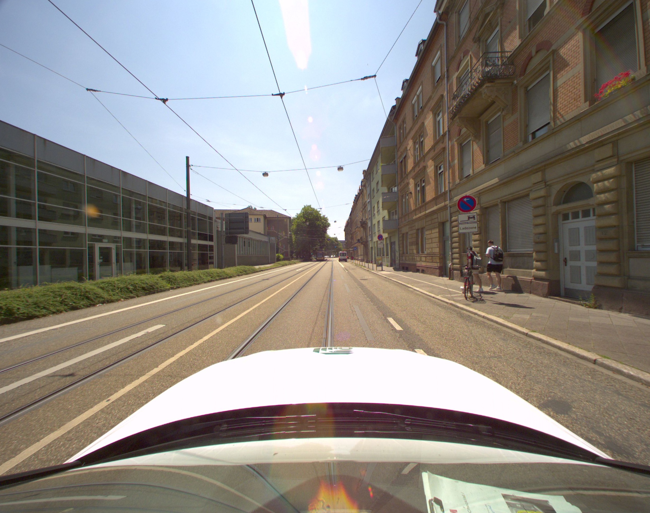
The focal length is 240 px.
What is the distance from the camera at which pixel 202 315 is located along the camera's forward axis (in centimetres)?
644

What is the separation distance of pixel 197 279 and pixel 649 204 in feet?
58.9

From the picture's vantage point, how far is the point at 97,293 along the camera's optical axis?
8.57 m

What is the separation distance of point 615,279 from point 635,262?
1.66 ft

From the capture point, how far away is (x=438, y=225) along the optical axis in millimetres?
15072

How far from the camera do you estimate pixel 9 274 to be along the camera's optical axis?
35.4ft

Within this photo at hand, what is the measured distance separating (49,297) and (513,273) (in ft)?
49.8

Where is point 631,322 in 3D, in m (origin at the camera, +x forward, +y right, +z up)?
(4.77, 5.93, -1.31)

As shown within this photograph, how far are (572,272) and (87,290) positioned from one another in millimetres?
15398

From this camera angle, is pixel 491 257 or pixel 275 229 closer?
pixel 491 257

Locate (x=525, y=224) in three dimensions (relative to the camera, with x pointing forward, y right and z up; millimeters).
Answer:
(8639, 6958, 1071)

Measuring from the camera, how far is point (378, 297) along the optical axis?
883 centimetres

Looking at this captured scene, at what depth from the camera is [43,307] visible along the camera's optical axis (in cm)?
689

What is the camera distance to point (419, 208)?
18.2m

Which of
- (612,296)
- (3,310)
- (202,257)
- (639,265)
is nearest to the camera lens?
(639,265)

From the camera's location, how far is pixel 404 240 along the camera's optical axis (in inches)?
901

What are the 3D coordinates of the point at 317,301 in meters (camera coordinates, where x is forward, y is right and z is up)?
(8.09, -0.40, -1.54)

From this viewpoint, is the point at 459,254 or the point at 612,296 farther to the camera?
the point at 459,254

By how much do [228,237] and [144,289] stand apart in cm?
1918

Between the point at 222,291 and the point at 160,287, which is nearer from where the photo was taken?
the point at 222,291

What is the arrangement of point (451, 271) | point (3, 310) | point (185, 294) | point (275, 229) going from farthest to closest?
point (275, 229)
point (451, 271)
point (185, 294)
point (3, 310)

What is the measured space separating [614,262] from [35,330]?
1318 cm

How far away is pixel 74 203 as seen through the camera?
1973cm
